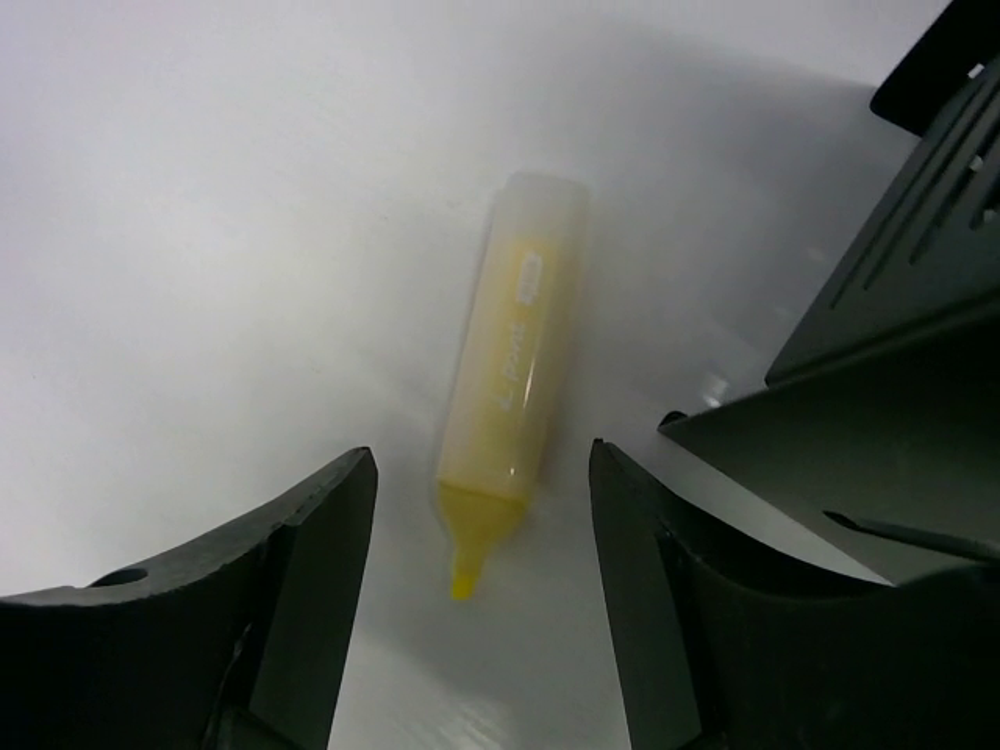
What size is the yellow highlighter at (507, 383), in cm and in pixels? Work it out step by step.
Physical size ≈ 10.7 cm
Endpoints: (458, 597), (555, 178)
Apparent size = √((555 - 458)² + (597 - 178)²) = 430 px
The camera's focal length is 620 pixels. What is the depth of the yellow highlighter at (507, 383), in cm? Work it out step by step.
Depth = focal length · physical size / apparent size = 620 · 10.7 / 430 = 15.4 cm
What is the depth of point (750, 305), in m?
0.15
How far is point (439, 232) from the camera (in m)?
0.16
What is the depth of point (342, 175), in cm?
16.6
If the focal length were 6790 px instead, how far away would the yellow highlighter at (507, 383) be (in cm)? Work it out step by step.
Depth = focal length · physical size / apparent size = 6790 · 10.7 / 430 = 169.0 cm
